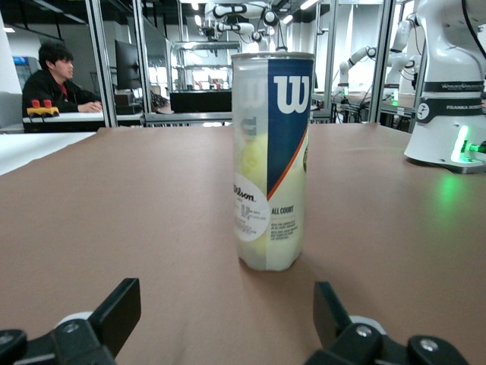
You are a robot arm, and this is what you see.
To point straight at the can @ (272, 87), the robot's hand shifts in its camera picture up.
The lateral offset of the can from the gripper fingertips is 3 cm right.
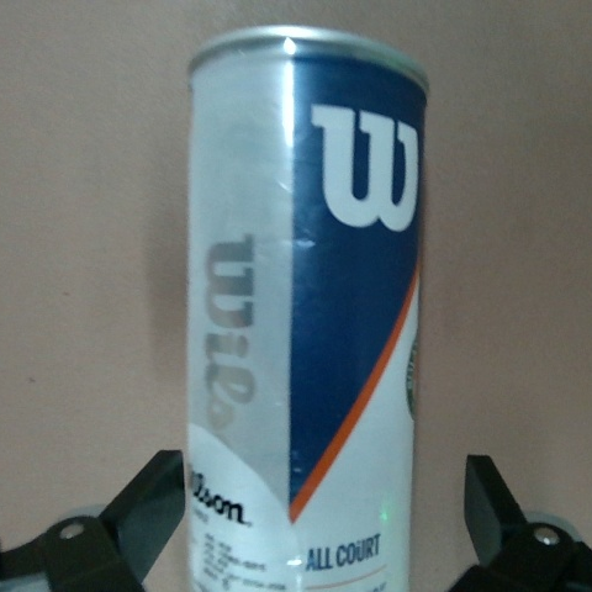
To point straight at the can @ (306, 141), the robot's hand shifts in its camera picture up.
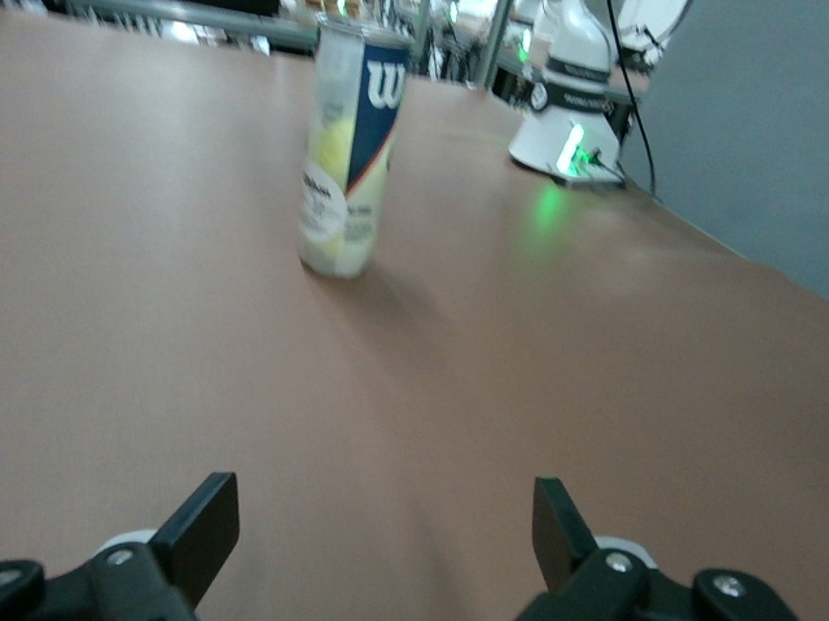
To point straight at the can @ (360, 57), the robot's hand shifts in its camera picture up.
